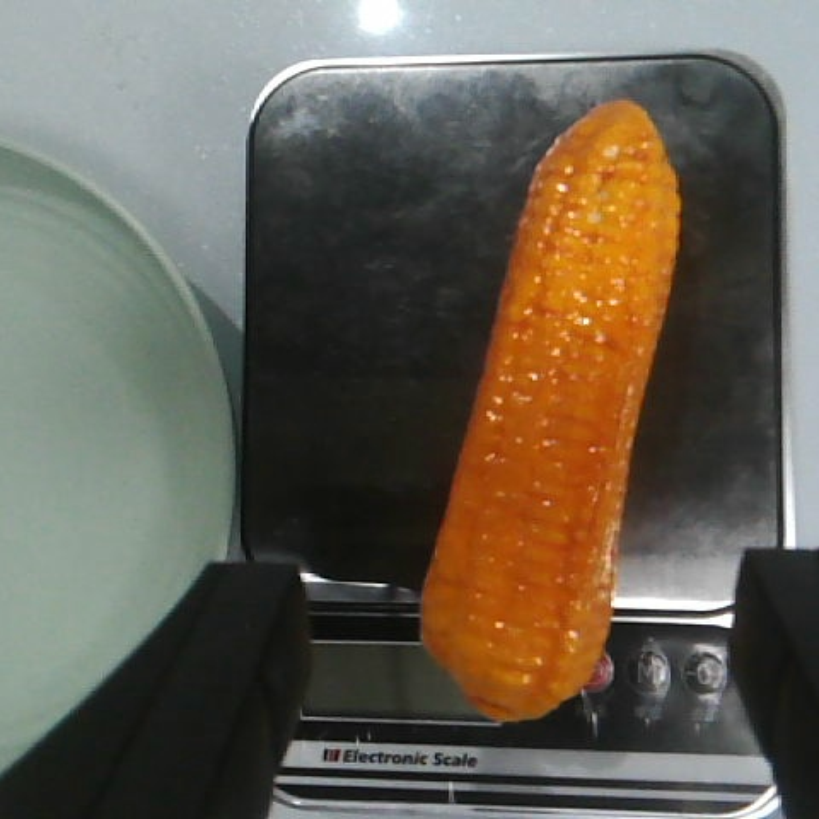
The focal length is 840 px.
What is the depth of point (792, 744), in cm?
9.4
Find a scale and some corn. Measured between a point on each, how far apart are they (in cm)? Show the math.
Scale: at (389, 169), depth ≈ 21.6 cm
Corn: at (517, 589), depth ≈ 16.7 cm
Difference in the image plane ≈ 10.1 cm
Depth difference = 21.6 - 16.7 = 4.9 cm
Straight-line distance = sqrt(difference in the image plane^2 + depth difference^2) = sqrt(10.1^2 + 4.9^2) = 11.2 cm
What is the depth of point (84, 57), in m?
0.26
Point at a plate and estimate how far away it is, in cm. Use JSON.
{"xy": [98, 453], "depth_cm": 25.2}
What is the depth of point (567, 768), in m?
0.22
